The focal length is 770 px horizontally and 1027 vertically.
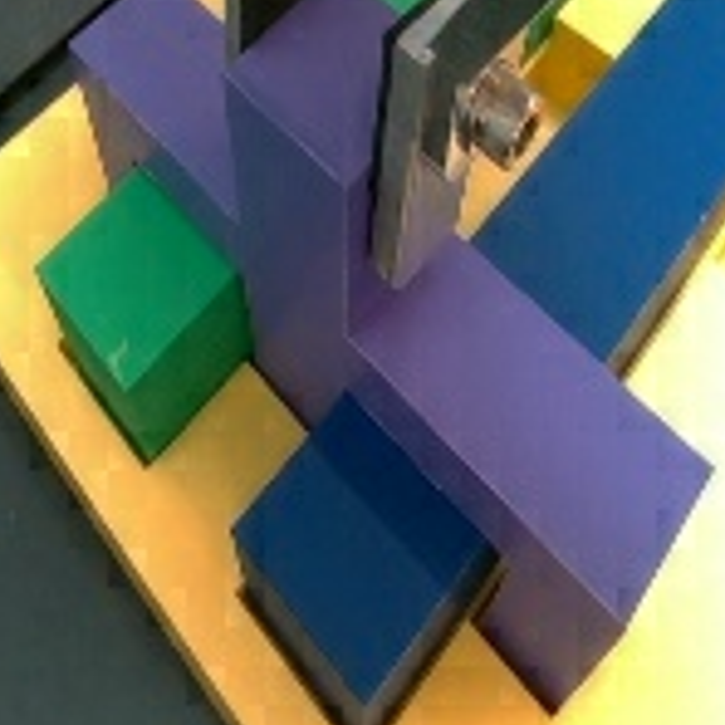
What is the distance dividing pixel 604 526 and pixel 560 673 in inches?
1.53

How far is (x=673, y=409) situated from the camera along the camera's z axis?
19.7 centimetres

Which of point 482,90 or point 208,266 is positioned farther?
point 208,266

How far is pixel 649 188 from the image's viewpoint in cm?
18.9

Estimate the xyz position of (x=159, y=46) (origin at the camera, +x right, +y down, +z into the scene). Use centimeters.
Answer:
(-5.0, -5.9, 18.4)

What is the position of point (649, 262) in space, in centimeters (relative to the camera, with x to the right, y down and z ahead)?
(6.5, -1.7, 18.0)

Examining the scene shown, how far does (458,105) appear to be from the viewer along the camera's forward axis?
0.358ft

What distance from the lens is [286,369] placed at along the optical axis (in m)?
0.188

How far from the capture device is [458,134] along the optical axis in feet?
0.370

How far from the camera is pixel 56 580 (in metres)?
0.231

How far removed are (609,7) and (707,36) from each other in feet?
0.168

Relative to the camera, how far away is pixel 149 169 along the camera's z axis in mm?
187

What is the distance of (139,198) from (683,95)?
139mm

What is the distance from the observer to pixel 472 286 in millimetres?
152

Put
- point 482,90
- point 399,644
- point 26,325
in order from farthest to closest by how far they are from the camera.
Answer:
1. point 26,325
2. point 399,644
3. point 482,90

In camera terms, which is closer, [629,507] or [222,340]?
[629,507]

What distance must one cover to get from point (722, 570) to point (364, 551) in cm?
8.7

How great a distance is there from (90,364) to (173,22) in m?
0.068

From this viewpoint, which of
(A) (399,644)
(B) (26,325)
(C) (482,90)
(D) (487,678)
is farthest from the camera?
(B) (26,325)

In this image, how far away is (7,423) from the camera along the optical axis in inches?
9.90

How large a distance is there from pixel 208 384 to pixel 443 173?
9.4 cm

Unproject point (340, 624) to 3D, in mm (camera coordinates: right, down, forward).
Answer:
(-4, 35, 140)

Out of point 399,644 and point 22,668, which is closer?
point 399,644
